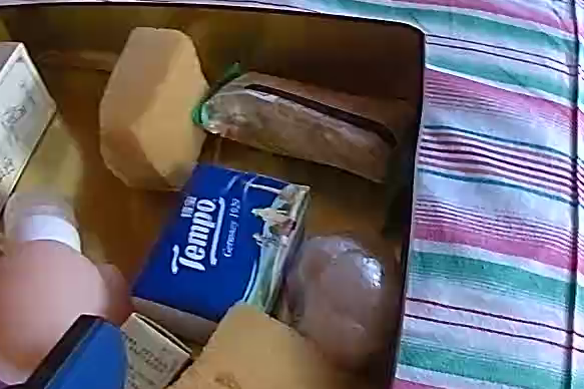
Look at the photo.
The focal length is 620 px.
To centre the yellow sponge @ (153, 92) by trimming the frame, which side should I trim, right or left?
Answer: Right
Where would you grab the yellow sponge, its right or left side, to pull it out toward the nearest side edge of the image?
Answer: Left
